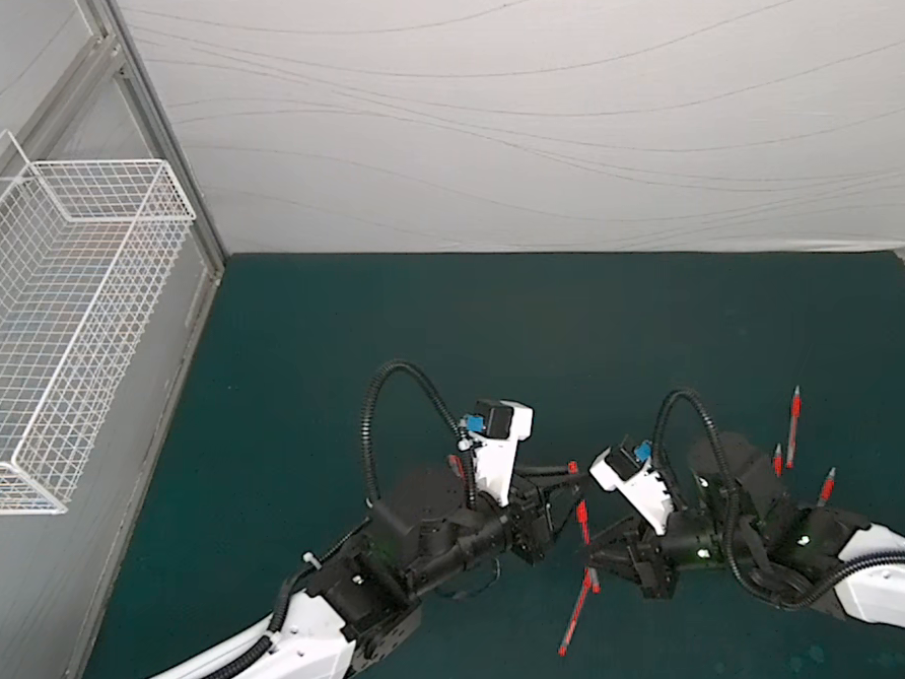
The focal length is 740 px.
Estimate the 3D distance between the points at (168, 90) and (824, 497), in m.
1.03
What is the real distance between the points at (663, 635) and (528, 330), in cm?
48.5
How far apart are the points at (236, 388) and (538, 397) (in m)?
0.56
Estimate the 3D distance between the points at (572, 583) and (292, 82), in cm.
75.7
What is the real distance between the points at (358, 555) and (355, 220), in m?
0.70
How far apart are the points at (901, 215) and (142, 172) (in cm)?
109.8
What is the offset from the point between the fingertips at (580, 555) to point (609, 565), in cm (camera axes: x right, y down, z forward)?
2.8, 0.4, -1.9
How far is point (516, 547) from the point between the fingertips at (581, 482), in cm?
10.4
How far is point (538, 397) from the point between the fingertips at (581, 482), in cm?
11.2
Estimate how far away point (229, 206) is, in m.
1.19
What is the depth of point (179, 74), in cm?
100.8
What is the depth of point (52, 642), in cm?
84.0
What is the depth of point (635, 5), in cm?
93.7
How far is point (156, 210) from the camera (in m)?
0.75
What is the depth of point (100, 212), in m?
0.82
